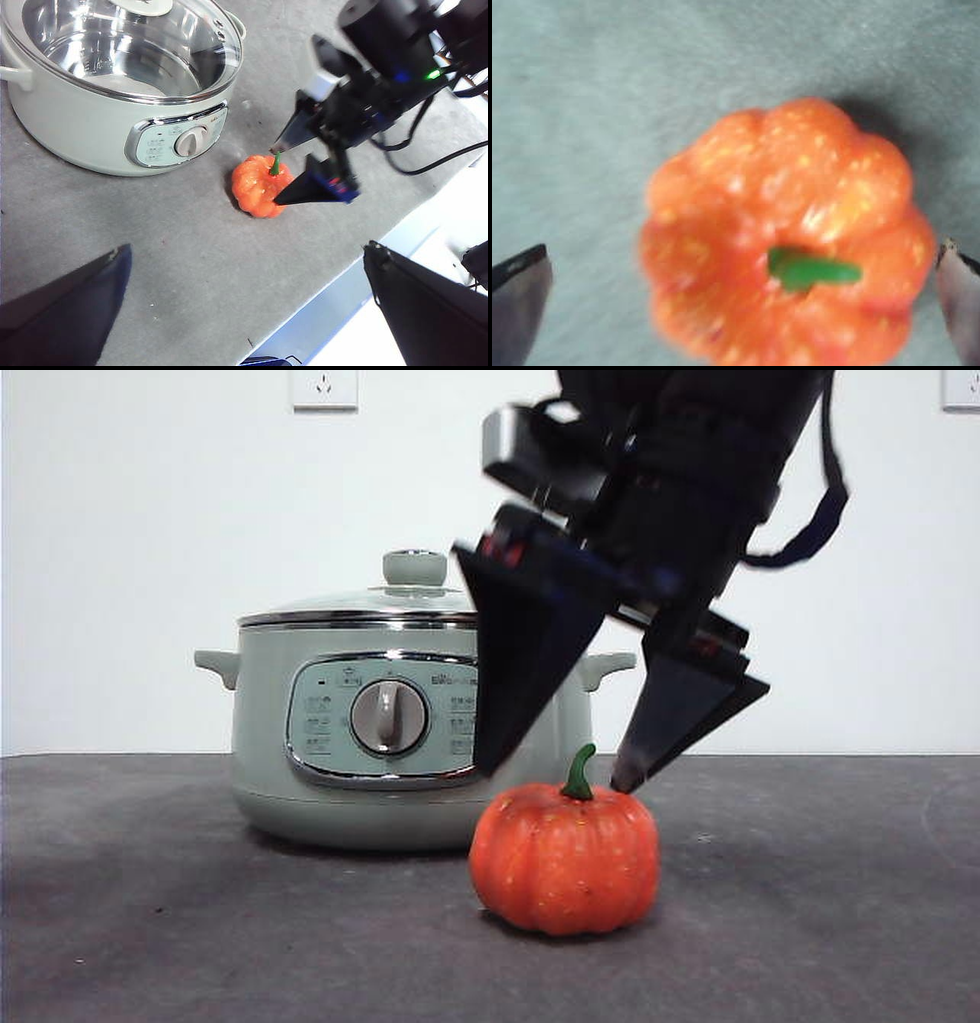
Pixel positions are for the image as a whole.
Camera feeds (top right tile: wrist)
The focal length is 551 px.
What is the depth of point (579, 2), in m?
0.21
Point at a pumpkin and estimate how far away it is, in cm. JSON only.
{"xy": [788, 244], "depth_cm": 14.1}
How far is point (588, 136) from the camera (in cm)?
20.6
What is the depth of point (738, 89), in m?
0.20
